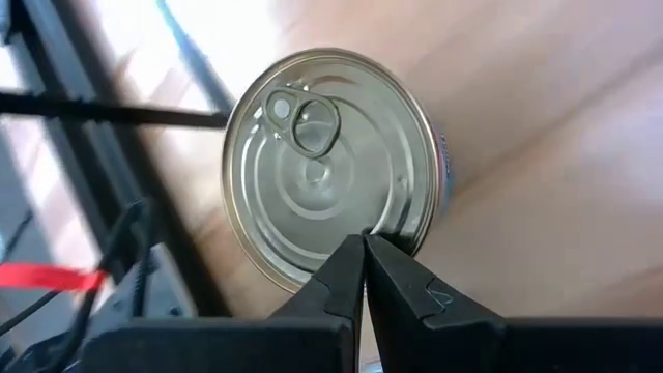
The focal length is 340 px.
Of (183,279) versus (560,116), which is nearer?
(560,116)

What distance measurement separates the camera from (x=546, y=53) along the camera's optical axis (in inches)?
4.42

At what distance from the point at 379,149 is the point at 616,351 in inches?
3.22

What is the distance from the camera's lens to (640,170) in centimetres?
10.3

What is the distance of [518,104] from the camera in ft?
0.386

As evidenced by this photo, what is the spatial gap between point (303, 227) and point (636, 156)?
0.110 metres

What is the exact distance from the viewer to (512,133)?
0.392 feet

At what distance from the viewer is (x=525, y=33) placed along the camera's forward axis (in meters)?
0.115

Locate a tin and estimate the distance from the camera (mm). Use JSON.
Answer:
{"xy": [332, 167], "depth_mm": 118}

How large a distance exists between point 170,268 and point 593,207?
0.204 m

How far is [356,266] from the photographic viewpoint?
80mm

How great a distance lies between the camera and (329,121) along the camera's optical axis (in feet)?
0.377

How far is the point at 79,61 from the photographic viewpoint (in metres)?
0.239

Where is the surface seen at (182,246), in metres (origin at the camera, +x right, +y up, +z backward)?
(-0.094, -0.035, -0.207)

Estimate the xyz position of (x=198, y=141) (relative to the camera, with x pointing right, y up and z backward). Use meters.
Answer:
(-0.081, 0.029, -0.200)

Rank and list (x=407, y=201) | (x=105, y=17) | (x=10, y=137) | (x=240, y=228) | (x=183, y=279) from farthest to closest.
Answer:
(x=10, y=137) > (x=105, y=17) > (x=183, y=279) > (x=240, y=228) > (x=407, y=201)

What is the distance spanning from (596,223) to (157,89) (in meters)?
0.235

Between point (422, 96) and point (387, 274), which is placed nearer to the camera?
point (387, 274)
